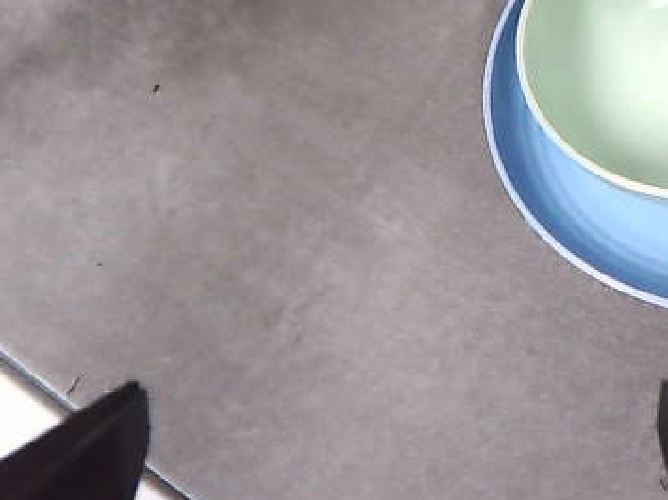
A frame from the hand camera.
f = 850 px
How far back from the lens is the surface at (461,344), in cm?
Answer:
35.6
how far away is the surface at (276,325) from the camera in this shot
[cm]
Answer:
39.0
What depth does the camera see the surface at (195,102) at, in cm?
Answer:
44.8
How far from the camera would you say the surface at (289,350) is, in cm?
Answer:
38.4
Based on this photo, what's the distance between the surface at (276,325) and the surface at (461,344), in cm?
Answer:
8.7
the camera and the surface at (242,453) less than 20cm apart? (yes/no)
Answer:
no
